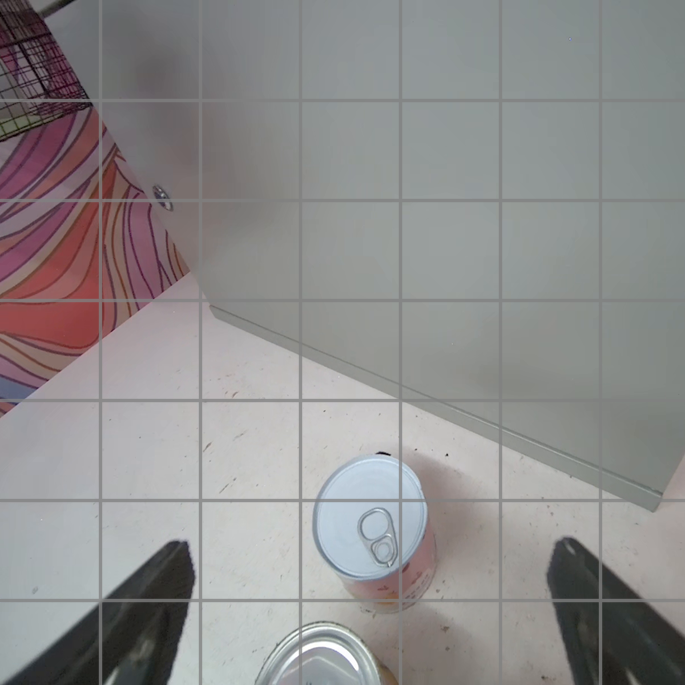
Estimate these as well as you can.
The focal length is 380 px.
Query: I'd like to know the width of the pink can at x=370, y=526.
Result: about 6.9 centimeters
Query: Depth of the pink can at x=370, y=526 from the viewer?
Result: about 23.8 centimeters
